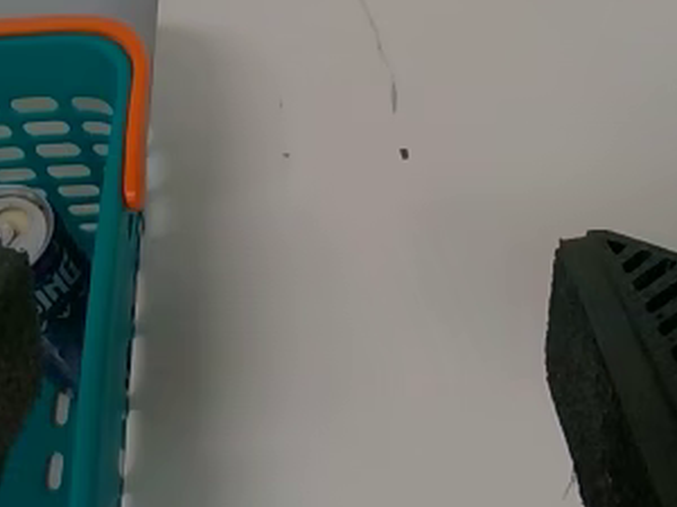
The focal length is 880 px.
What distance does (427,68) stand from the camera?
45.1 cm

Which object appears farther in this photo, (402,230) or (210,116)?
(210,116)

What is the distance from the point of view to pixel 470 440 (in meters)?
0.360

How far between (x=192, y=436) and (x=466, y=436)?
11.2cm

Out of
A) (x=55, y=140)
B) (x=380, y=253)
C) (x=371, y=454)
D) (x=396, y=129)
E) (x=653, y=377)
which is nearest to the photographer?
(x=653, y=377)

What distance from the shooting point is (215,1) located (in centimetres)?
48.7

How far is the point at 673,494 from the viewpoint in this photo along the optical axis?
0.259 feet

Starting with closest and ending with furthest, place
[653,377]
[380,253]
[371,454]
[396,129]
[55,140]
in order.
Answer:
[653,377] < [371,454] < [380,253] < [396,129] < [55,140]

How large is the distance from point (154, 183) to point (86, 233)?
0.119m

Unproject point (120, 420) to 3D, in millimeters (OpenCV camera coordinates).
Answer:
(-85, 64, 351)

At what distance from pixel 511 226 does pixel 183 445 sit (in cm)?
17.3

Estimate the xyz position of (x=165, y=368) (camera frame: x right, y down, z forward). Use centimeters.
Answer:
(-7.4, 4.9, 38.7)

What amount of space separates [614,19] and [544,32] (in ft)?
0.127

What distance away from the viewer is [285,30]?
0.472m

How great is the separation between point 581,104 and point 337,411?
19.4 cm

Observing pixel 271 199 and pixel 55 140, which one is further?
pixel 55 140

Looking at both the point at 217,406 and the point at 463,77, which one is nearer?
the point at 217,406

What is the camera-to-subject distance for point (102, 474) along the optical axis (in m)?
0.308

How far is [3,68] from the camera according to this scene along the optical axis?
448 mm

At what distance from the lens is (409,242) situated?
405 millimetres

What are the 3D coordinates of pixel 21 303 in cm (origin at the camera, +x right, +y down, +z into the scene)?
(-4.1, 0.6, 11.6)

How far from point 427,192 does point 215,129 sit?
11.4 centimetres

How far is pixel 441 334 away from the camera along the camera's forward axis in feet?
1.254
